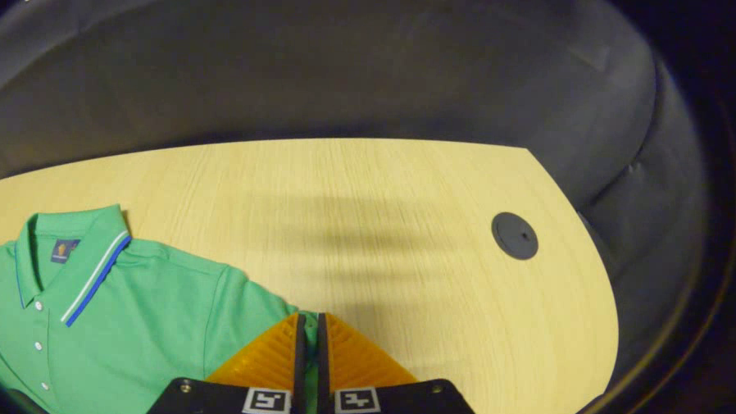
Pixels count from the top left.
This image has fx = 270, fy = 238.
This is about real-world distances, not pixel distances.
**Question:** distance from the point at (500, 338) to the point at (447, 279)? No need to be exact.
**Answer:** Approximately 7 centimeters.

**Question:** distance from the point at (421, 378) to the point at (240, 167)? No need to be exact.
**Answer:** Approximately 22 centimeters.

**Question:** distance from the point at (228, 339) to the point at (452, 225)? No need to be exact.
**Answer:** Approximately 18 centimeters.

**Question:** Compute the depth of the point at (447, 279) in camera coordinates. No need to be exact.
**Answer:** The camera is 17 centimeters from the point at (447, 279).

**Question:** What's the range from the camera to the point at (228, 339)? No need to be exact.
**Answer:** Somewhere near 11 centimeters.

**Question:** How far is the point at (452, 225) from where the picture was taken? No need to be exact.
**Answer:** Maybe 20 centimeters.

